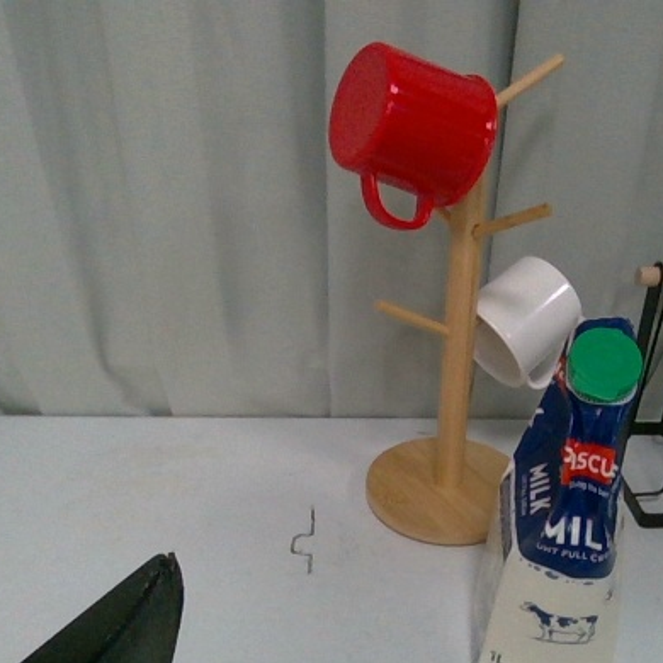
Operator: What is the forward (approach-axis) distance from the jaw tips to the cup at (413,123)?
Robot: Approx. 287 millimeters.
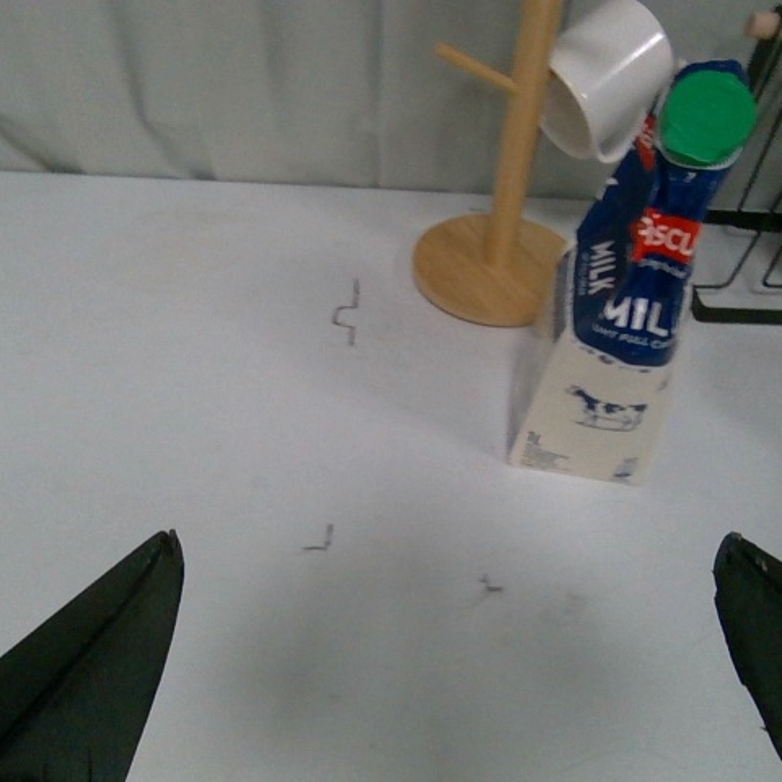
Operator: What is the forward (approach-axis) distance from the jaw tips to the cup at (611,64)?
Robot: Approx. 335 millimeters.
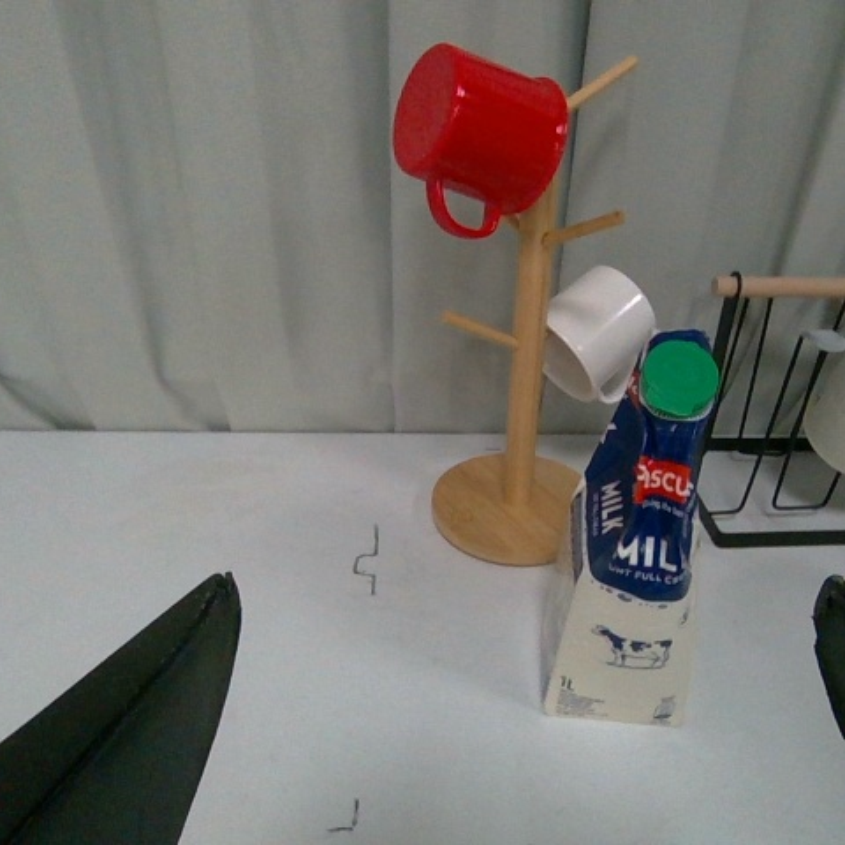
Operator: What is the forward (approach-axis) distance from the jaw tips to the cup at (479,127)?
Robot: Approx. 285 millimeters.
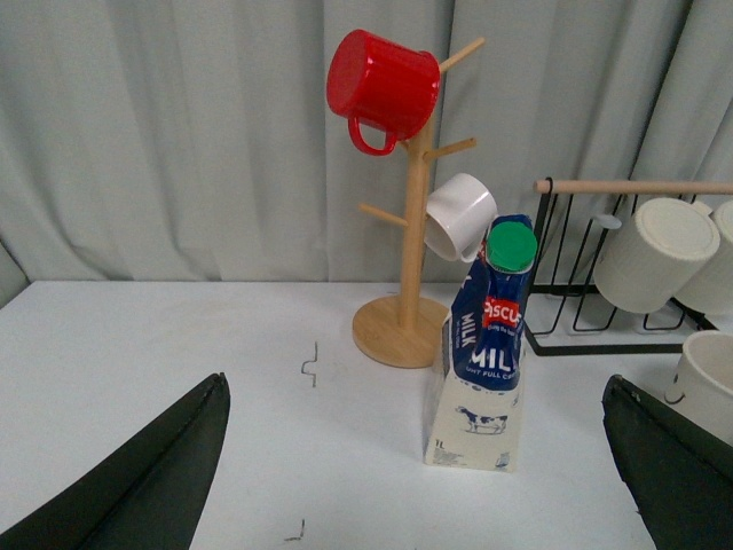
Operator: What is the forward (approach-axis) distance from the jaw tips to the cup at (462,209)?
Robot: Approx. 345 millimeters.
